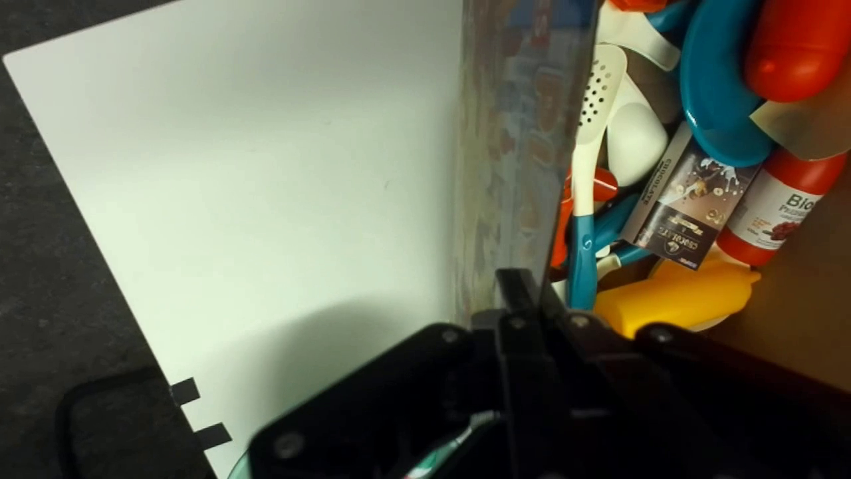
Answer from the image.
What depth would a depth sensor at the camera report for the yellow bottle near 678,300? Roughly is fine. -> 284 mm.
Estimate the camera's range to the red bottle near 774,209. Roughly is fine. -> 265 mm.
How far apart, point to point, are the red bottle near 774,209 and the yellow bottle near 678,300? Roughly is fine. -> 69 mm.
